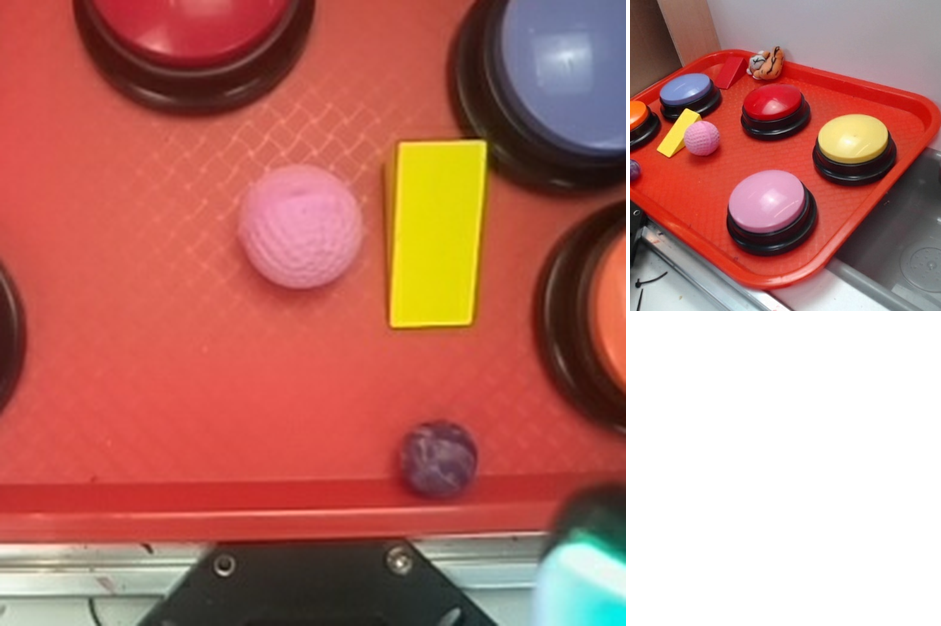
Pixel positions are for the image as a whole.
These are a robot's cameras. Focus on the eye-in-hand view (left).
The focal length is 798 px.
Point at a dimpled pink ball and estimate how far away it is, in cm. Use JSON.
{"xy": [304, 229], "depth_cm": 25.0}
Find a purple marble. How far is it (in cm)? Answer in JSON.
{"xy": [439, 456], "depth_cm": 26.3}
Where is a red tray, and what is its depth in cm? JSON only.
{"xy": [119, 460], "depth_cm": 27.8}
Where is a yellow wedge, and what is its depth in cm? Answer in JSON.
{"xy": [439, 229], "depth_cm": 26.8}
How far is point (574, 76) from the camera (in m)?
0.256
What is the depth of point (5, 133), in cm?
28.3
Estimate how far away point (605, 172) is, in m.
0.271
